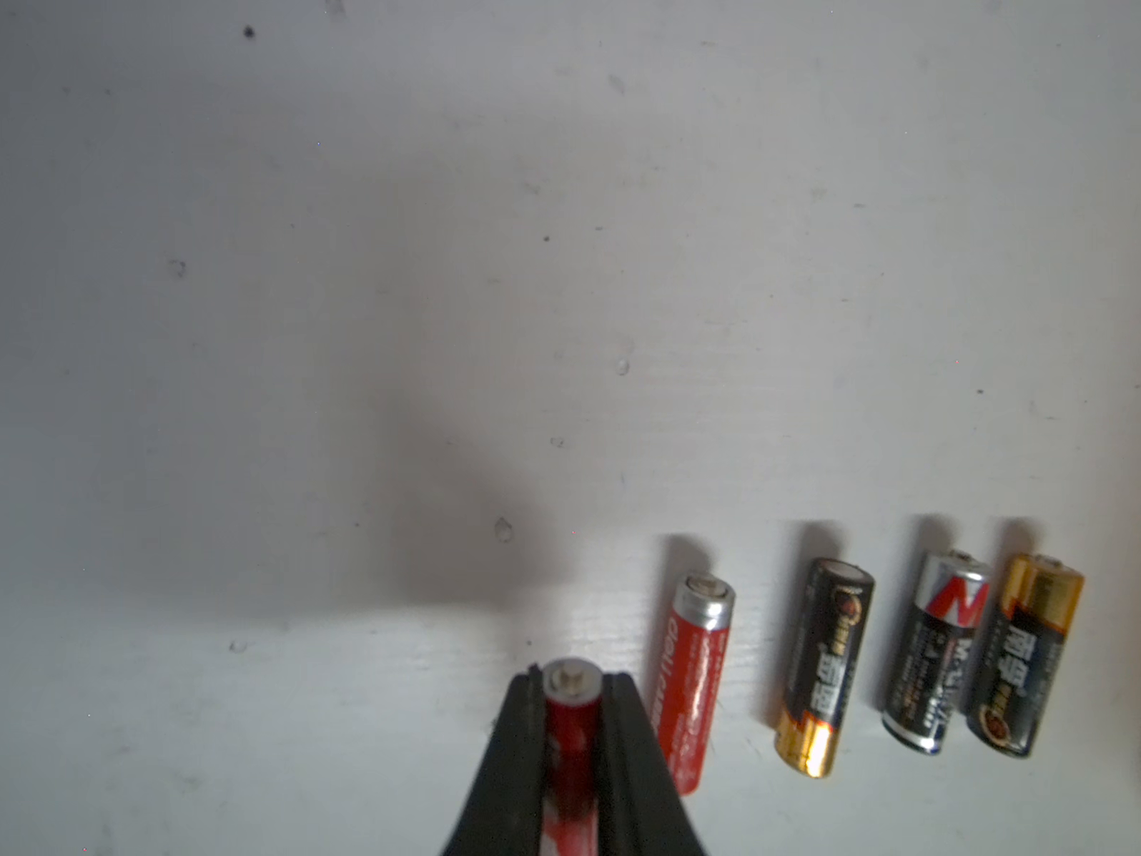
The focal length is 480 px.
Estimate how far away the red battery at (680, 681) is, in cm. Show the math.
Physical size ≈ 1.4 cm
Opposite edges: (657, 678), (717, 688)
Size in the image = sqrt((717 - 657)^2 + (688 - 678)^2) = 61 px
Depth = focal length * physical size / size in the image = 480 * 1.4 / 61 = 11.0 cm
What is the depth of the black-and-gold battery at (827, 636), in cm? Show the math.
Physical size ≈ 5.1 cm
Opposite edges: (798, 770), (844, 562)
Size in the image = sqrt((844 - 798)^2 + (770 - 562)^2) = 213 px
Depth = focal length * physical size / size in the image = 480 * 5.1 / 213 = 11.5 cm
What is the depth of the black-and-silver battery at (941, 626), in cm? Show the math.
Physical size ≈ 5.0 cm
Opposite edges: (909, 746), (962, 552)
Size in the image = sqrt((962 - 909)^2 + (746 - 552)^2) = 201 px
Depth = focal length * physical size / size in the image = 480 * 5.0 / 201 = 11.9 cm
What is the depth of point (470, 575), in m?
0.112
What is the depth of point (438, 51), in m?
0.095
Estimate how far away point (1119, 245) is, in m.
0.121
